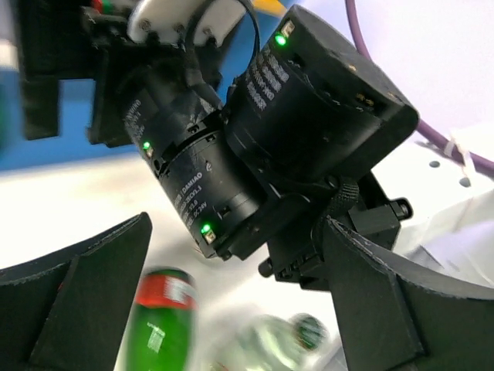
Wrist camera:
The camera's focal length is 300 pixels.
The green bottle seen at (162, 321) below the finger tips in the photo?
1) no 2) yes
2)
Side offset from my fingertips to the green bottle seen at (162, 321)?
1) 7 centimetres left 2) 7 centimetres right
1)
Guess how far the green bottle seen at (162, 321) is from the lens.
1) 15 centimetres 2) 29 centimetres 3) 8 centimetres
2)
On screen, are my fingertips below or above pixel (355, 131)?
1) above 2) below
2)
